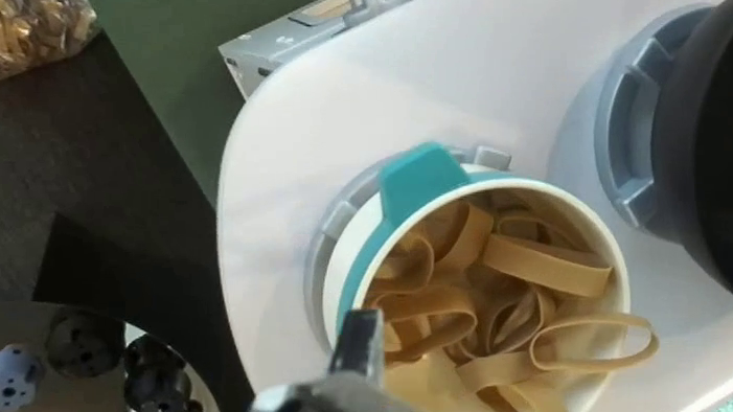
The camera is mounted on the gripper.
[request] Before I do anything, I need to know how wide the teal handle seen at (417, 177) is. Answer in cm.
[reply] 2.0 cm
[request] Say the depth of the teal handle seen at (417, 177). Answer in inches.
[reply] I'd estimate 11.1 in.
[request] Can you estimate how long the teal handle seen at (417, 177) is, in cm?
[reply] 3.1 cm.
